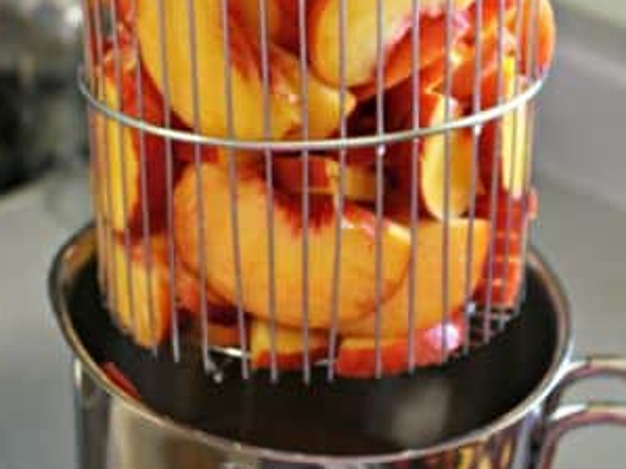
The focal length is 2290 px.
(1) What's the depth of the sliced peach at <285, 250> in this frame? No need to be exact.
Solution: Depth: 67 cm.
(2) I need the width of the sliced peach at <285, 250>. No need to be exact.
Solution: My estimate is 4 cm.
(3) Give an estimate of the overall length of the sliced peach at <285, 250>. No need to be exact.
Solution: Probably 7 cm.
